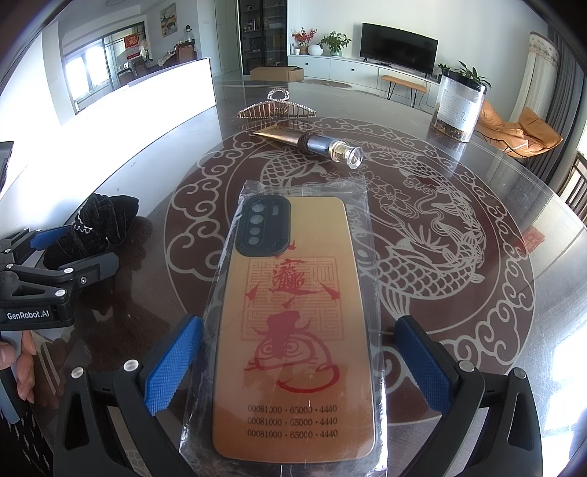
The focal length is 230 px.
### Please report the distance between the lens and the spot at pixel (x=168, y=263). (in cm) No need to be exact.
14 centimetres

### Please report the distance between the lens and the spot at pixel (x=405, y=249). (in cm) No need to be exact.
15 centimetres

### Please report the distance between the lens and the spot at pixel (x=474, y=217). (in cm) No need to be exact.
17 centimetres

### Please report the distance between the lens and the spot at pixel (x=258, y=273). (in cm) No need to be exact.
11 centimetres

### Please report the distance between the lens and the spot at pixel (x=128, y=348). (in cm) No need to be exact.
10 centimetres

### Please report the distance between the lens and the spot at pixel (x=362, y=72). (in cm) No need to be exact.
195 centimetres

